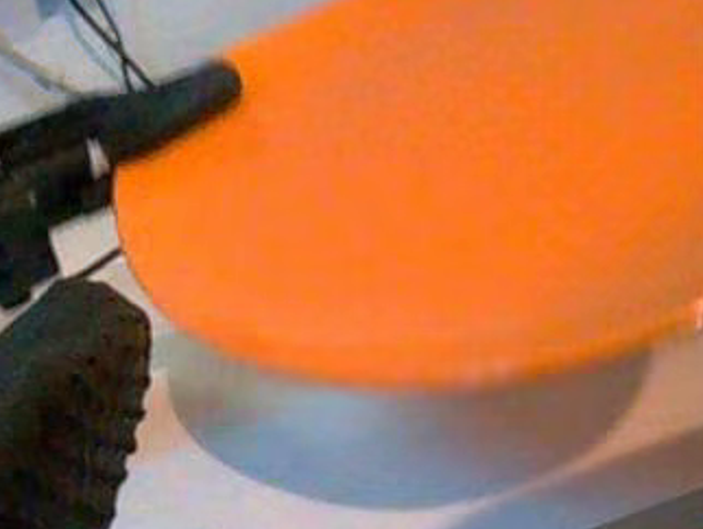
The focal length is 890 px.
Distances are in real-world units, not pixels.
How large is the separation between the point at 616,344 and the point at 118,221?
155mm

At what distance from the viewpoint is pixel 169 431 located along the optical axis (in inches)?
14.14

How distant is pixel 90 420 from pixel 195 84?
22.3 centimetres

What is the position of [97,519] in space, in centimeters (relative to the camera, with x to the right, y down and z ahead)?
(-2.5, 2.5, 8.6)

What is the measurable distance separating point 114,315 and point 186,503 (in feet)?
0.688

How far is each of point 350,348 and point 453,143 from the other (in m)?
0.078

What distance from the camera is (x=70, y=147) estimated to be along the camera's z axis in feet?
0.906

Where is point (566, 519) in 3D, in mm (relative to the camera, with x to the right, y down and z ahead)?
(56, 66, 224)

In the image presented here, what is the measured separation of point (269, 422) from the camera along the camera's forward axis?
33.8 cm

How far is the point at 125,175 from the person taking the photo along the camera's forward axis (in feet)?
0.921

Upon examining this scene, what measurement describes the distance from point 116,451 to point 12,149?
200 mm

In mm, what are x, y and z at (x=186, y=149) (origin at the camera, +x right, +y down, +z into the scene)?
(-53, -37, 286)

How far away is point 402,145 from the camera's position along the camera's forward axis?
10.04 inches

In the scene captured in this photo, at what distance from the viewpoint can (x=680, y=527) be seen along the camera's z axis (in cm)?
20.7

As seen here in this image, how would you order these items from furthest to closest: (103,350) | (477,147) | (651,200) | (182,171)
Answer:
(182,171), (477,147), (651,200), (103,350)

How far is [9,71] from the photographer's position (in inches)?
28.85

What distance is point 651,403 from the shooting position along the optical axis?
10.71 inches

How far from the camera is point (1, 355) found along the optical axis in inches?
3.23

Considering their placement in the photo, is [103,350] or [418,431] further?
[418,431]

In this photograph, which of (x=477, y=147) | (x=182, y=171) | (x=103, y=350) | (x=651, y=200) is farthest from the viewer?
(x=182, y=171)

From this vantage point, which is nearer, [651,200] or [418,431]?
[651,200]

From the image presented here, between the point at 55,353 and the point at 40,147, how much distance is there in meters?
0.206
